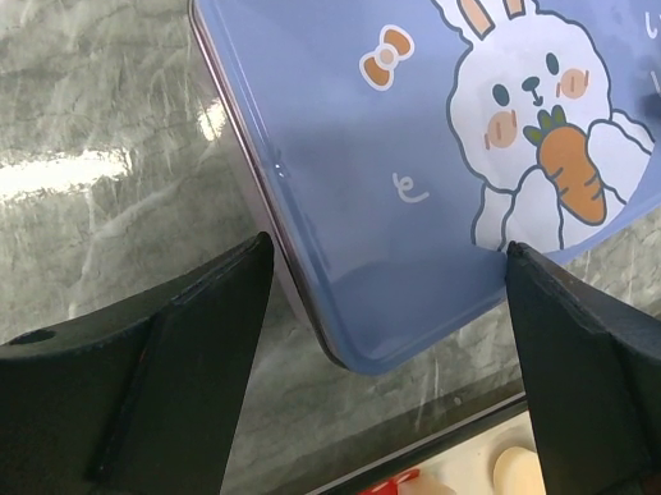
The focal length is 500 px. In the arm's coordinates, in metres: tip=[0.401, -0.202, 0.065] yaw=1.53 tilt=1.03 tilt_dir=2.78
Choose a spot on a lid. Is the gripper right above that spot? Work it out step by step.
Lid: at (448, 85)
Where the gripper would land: (387, 250)
Error right in the image: about 0.012 m
Error up in the image: about 0.049 m
Image right, in the arm's axes = (cos(yaw), sin(yaw)) = (cos(1.53), sin(1.53)) = (0.041, 0.999)
Image up, in the arm's axes = (-sin(yaw), cos(yaw)) = (-0.999, 0.041)
Move = error right * image right + error up * image up = 0.012 * (0.041, 0.999) + 0.049 * (-0.999, 0.041) = (-0.048, 0.014) m
Goal = tip + move = (0.401, -0.202) + (-0.048, 0.014) = (0.353, -0.188) m
Distance to move = sqrt((-0.048)^2 + 0.014^2) = 0.050 m
Lined up (within 0.02 m)? 0.050 >= 0.02, so no
